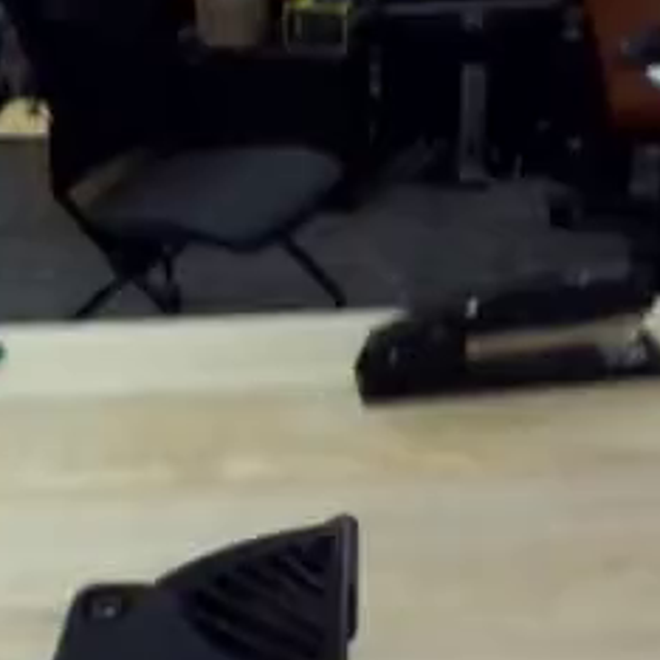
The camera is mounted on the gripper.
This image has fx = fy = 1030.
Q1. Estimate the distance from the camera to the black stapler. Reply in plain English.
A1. It's roughly 58.0 cm from the lens.

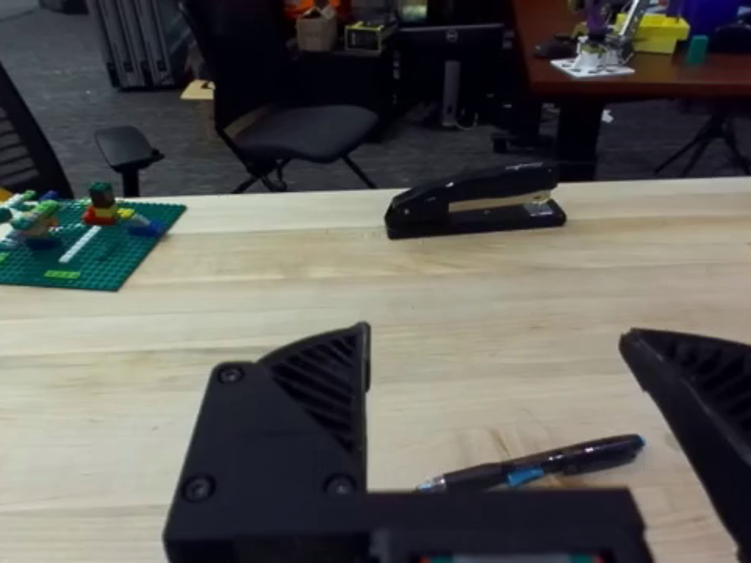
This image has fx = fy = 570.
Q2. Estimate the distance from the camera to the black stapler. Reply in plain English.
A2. It's roughly 55.9 cm from the lens.

